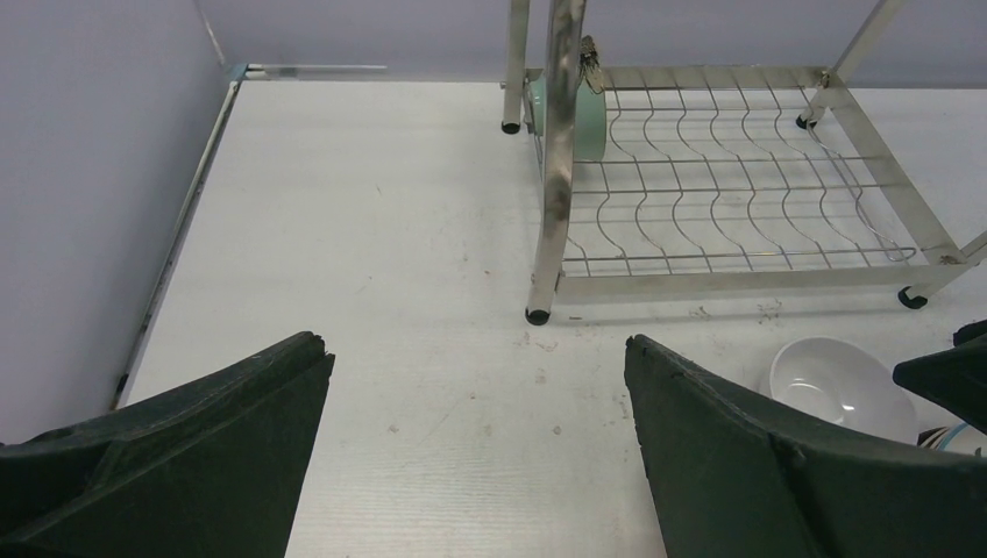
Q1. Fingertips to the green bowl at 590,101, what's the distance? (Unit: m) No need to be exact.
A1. 0.37 metres in a straight line.

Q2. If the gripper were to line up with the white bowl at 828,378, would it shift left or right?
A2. Easy: right.

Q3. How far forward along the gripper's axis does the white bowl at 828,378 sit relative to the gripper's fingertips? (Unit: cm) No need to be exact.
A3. Estimated 14 centimetres.

